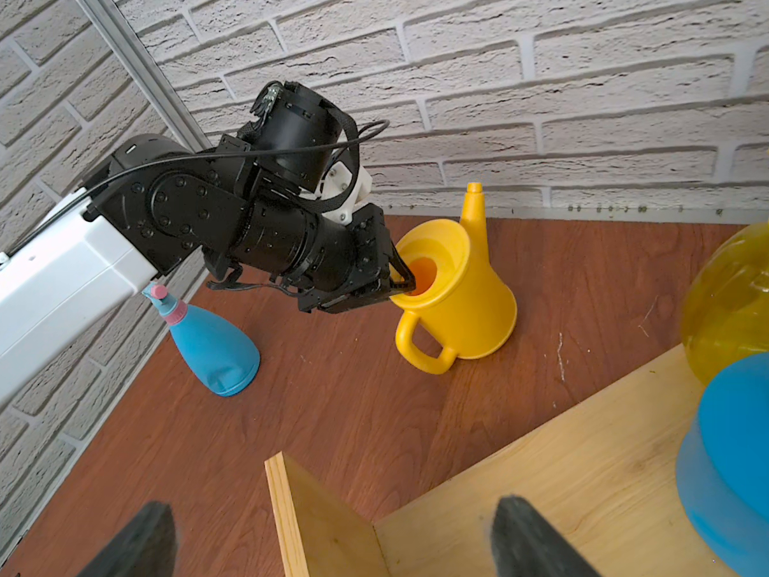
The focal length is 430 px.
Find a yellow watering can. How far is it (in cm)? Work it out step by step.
Pixel: (461, 302)
Endpoints: (425, 222), (467, 359)
Size in the image = sqrt((467 - 425)**2 + (359 - 222)**2) = 143 px
Actual size ~ 15.0 cm
Depth = focal length * actual size / size in the image = 430 * 15.0 / 143 = 45.1 cm
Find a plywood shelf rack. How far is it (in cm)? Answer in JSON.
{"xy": [573, 500], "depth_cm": 30.4}
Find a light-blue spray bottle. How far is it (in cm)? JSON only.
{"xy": [210, 342], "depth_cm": 55.4}
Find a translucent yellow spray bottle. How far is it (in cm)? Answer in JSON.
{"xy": [760, 296], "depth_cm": 24.4}
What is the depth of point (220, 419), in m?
0.590
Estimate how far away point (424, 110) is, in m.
0.576
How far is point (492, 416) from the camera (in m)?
0.438
